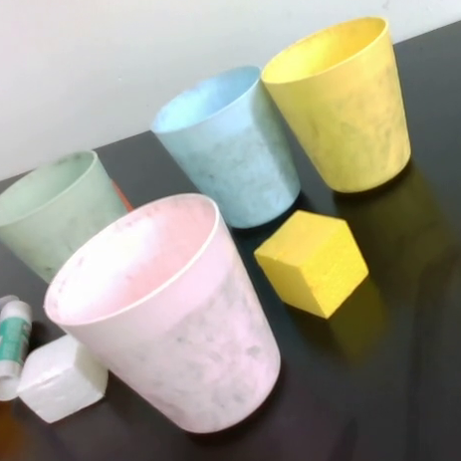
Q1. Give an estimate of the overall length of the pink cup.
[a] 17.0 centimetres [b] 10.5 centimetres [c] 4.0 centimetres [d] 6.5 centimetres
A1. [b] 10.5 centimetres

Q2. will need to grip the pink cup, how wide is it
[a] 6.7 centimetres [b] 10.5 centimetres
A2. [a] 6.7 centimetres

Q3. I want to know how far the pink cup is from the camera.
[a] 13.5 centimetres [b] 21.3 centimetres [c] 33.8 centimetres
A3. [b] 21.3 centimetres

